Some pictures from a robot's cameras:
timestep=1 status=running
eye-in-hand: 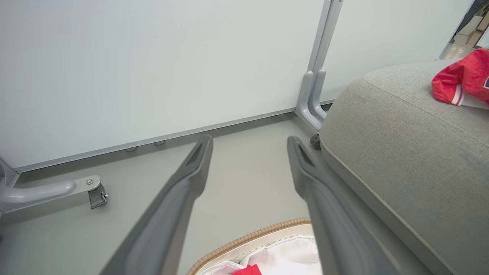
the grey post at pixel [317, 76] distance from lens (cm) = 72.2
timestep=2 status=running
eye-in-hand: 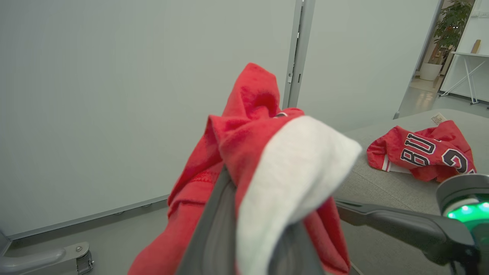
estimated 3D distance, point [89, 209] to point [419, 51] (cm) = 175.3
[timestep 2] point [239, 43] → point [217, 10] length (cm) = 10.6
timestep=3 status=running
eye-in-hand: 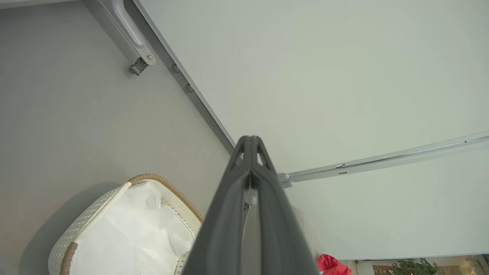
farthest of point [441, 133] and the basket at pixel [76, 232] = point [441, 133]
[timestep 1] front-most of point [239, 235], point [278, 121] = point [239, 235]
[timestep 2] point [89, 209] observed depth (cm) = 56.2
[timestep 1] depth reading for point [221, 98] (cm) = 60.4
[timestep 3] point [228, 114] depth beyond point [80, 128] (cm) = 34.5
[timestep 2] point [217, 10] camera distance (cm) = 50.8
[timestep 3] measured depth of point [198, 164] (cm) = 72.3
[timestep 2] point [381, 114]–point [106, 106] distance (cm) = 140.1
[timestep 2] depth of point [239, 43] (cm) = 57.5
